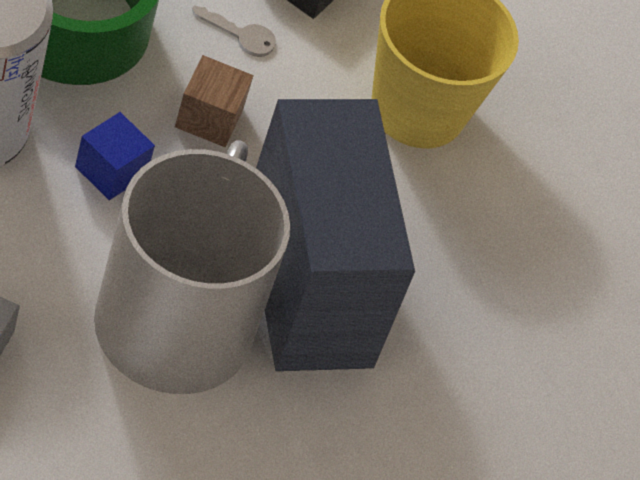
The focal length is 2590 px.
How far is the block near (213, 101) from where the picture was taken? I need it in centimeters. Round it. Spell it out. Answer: one hundred forty-six centimetres
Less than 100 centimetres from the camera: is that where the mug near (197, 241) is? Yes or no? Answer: no
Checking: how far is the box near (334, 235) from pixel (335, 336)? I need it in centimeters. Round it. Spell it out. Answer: seven centimetres
